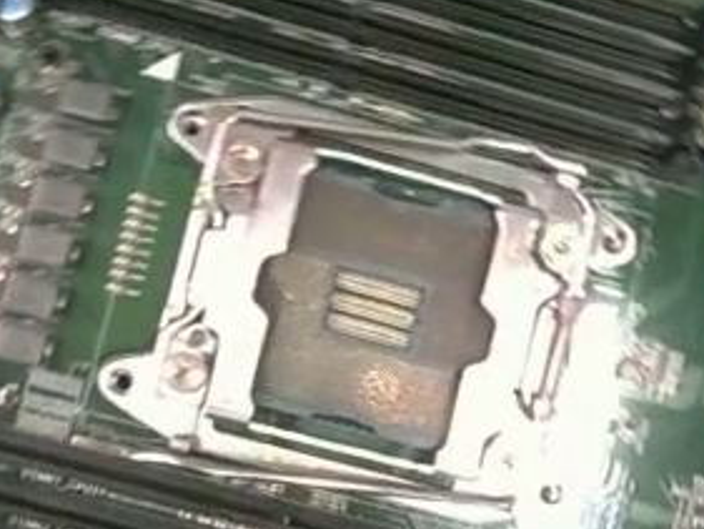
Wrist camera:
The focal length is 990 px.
Query: How wide must the gripper open to fit around the empty processor socket located at 362,307? (in cm)
Result: 8.4
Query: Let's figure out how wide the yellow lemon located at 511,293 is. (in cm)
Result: yellow lemon not found
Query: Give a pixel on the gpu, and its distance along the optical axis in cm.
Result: no gpu in this image
